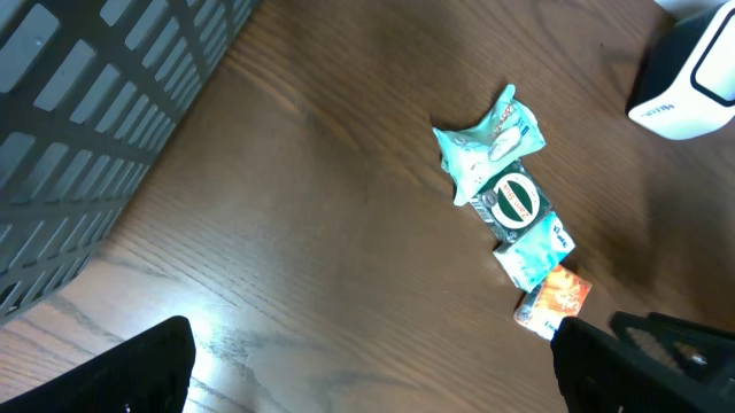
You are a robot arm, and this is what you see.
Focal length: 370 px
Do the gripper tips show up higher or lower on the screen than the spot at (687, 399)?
In the photo, the gripper tips appear higher than the spot at (687, 399).

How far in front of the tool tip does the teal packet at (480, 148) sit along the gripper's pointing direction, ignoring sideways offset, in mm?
Around 269 millimeters forward.

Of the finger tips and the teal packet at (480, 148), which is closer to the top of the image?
The teal packet at (480, 148) is nearer the top of the image than the finger tips.

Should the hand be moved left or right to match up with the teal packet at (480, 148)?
From what I can see, right.

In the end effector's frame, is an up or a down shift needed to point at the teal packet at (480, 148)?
It's down.

